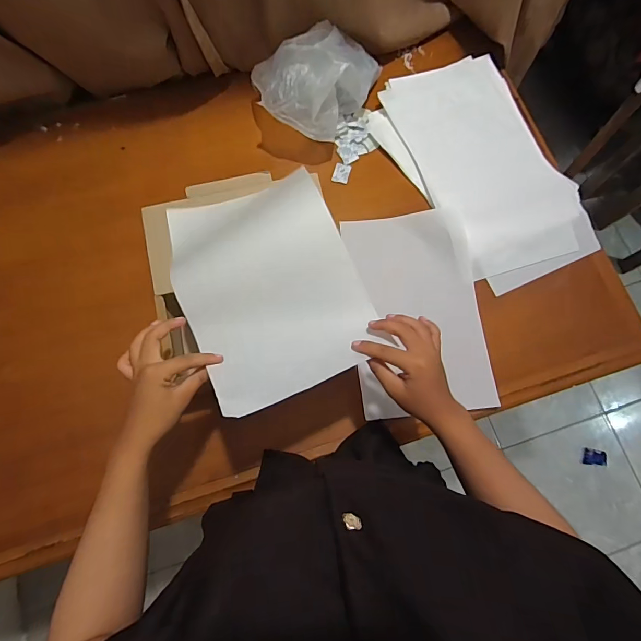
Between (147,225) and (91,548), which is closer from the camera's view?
(91,548)

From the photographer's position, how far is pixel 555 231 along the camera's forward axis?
673mm

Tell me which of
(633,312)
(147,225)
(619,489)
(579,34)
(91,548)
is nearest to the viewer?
(91,548)

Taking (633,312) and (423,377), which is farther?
(633,312)

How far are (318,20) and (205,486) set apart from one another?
0.78 metres

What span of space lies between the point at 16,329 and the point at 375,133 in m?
0.70

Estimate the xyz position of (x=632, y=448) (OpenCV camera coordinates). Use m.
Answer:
(1.008, 0.414, 1.230)

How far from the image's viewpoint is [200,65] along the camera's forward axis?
2.256 feet

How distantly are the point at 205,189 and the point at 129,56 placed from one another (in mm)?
353

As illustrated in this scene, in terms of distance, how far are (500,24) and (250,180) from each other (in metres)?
0.56

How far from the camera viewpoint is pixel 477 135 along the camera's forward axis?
0.71 m

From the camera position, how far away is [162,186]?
2.248ft

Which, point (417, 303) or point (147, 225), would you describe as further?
point (417, 303)

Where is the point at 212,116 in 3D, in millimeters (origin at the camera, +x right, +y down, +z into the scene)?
(-209, -394, 735)

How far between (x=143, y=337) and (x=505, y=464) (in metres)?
0.42

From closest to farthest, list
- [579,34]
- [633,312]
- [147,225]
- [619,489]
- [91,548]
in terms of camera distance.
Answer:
[91,548] → [147,225] → [633,312] → [619,489] → [579,34]

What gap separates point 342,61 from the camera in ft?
2.00

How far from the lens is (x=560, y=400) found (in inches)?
51.02

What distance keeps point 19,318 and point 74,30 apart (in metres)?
0.48

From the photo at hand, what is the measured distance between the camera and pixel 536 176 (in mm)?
684

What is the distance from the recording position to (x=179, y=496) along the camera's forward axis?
552 millimetres

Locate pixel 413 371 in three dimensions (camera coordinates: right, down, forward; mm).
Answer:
(100, 55, 409)

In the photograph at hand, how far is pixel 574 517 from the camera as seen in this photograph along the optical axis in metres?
1.16
